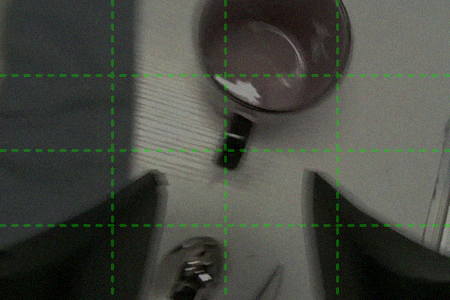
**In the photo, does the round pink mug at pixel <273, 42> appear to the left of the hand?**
no

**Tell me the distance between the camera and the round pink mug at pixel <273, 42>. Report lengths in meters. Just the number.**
0.324

